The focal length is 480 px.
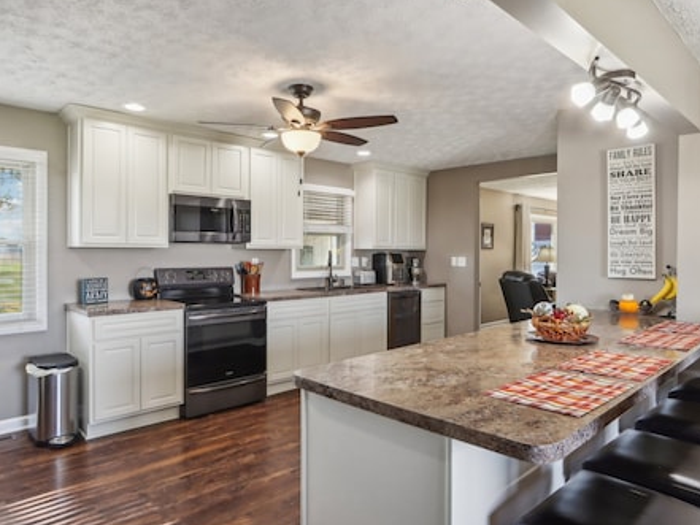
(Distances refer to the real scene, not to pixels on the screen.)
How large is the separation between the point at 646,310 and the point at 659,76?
158cm

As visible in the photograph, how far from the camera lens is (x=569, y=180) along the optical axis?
11.2ft

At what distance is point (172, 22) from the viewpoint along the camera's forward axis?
86.6 inches

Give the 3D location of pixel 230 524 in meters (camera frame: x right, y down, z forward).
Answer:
(-0.57, 1.24, 2.34)

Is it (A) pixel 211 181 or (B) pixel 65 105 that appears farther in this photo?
(A) pixel 211 181

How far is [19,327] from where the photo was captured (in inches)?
138

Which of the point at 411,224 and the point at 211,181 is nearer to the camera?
the point at 211,181

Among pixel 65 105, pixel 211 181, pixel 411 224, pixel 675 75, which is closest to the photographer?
pixel 675 75

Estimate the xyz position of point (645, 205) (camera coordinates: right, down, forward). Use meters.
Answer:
(1.91, -0.37, 3.08)

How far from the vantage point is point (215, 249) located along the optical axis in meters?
4.50

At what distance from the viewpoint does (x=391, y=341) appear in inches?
210

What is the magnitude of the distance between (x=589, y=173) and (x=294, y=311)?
2670mm

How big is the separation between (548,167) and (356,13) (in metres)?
3.62

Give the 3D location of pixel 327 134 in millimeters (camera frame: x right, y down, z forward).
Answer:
(-150, -871, 3209)

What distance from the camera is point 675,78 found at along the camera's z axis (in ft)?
7.38

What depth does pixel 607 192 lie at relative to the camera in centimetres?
324

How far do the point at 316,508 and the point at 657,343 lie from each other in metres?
1.62

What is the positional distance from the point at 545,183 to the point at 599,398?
5766 mm

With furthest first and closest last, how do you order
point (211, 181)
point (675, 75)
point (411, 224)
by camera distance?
1. point (411, 224)
2. point (211, 181)
3. point (675, 75)

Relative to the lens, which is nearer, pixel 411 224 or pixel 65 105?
pixel 65 105

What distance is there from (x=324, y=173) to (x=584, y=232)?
293 centimetres

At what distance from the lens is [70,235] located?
3669 millimetres

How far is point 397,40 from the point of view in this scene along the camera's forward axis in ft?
7.68
